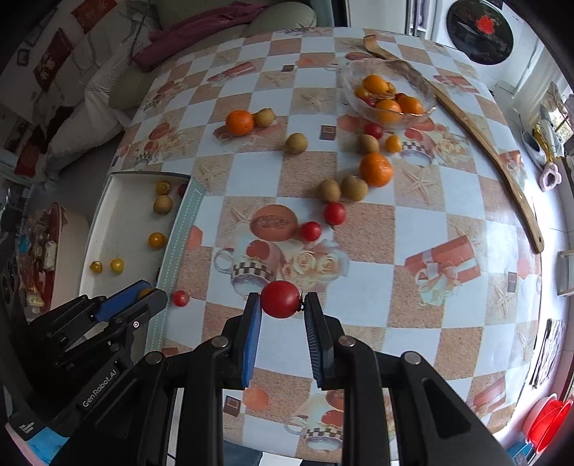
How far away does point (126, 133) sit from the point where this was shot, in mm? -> 359 mm
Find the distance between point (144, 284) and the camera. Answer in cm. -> 16.4 cm
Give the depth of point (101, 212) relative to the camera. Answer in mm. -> 284 mm
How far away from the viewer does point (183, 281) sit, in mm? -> 248 mm
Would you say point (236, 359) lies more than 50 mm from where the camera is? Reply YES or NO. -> YES
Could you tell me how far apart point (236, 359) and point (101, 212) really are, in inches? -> 14.9 in
